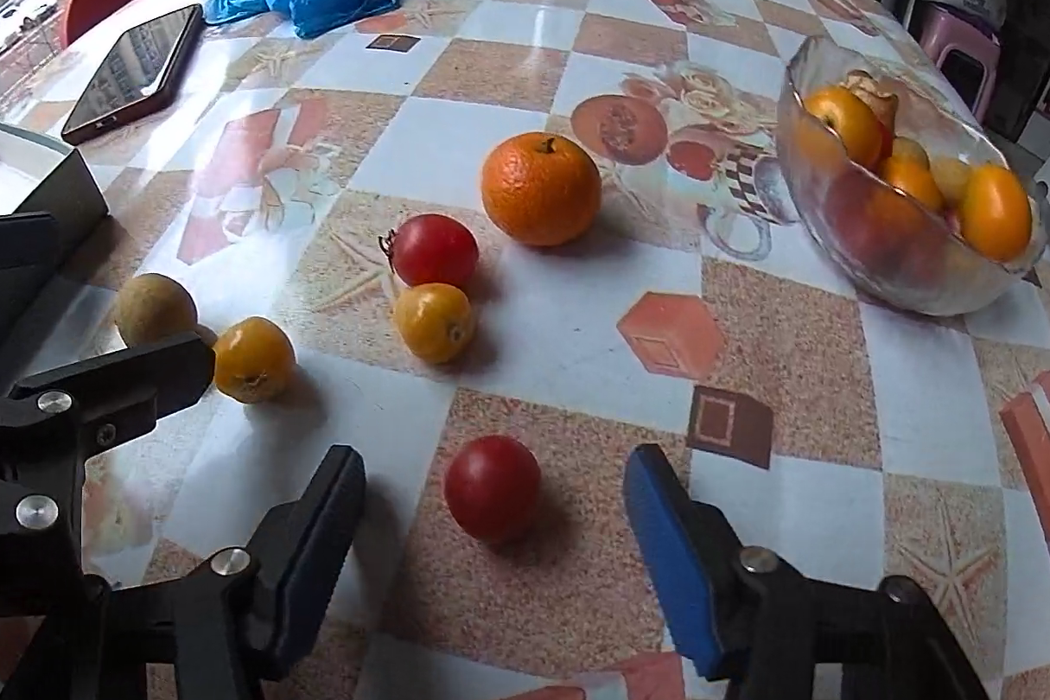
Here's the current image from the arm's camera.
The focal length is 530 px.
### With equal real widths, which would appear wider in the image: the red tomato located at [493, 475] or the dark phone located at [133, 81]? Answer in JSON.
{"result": "the red tomato"}

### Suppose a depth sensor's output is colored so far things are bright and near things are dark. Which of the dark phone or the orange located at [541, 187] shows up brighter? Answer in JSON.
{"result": "the dark phone"}

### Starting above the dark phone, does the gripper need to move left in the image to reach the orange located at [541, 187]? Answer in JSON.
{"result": "no"}

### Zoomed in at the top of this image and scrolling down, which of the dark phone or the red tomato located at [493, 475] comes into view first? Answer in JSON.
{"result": "the dark phone"}

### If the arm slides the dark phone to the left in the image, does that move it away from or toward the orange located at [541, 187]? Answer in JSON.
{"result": "away from"}

